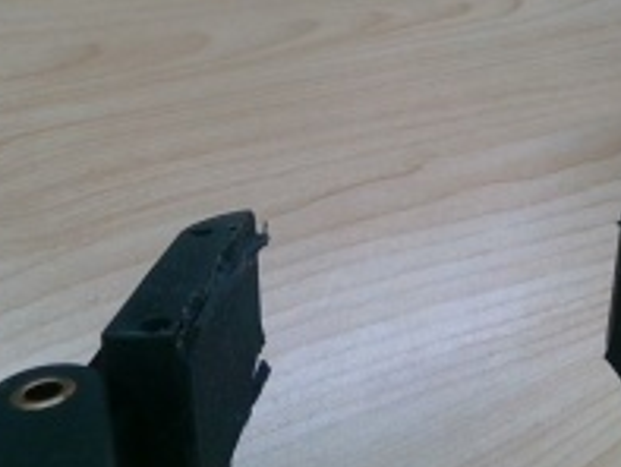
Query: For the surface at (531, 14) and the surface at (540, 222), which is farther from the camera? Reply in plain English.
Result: The surface at (531, 14).
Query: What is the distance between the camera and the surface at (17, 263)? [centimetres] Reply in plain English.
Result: Roughly 19.9 centimeters from the viewpoint.
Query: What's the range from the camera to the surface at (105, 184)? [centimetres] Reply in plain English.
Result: Estimated at 22.3 centimeters.
